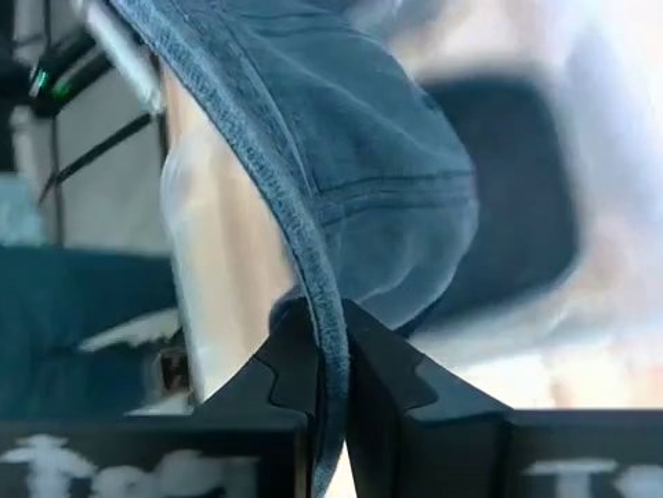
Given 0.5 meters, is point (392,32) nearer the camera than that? Yes
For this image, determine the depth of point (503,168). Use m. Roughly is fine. About 0.34 meters
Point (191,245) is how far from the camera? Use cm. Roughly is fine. About 49 centimeters
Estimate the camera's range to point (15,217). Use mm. About 2145 millimeters
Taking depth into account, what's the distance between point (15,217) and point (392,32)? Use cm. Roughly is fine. About 241 centimeters
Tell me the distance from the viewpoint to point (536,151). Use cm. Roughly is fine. About 33 centimeters
